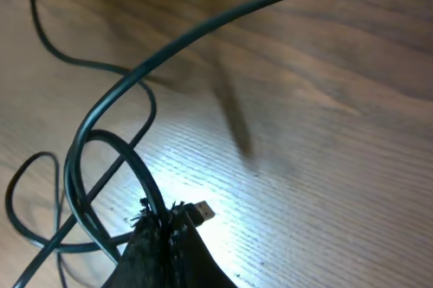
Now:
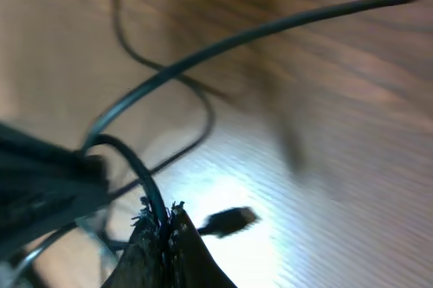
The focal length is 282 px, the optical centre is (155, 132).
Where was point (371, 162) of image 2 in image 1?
[290, 142]
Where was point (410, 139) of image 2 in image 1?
[319, 118]
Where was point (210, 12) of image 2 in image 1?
[132, 6]
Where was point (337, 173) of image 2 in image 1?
[262, 156]
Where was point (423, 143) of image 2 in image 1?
[329, 121]
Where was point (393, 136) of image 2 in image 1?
[305, 116]
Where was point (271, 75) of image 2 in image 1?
[195, 66]
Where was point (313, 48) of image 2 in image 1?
[231, 38]
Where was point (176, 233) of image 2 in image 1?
on the gripper
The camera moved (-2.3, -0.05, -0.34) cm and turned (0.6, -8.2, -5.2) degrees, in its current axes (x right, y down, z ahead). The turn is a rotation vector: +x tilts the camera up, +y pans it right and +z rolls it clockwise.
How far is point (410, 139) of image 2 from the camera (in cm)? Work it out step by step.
In image 1: (319, 118)
Lens distortion: too large to triangulate
Depth by eye ≈ 17.4 cm
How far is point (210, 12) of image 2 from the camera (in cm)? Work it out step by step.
In image 1: (132, 6)
Lens distortion: small
Corrected for the turn = (132, 6) rotated by (-0.6, 8.2, 5.2) degrees = (184, 10)
Parallax in x = 184 − 210 = -26 px
Pixels from centre = 184 − 155 = 29 px
Depth = (focal length × move right − pixels from centre × move ahead) / parallax = (282 × (-2.3) − 29 × (-0.34)) / (-26) = (-648.6 − (-9.86)) / (-26) = -638.74 / (-26) = 24.6 cm
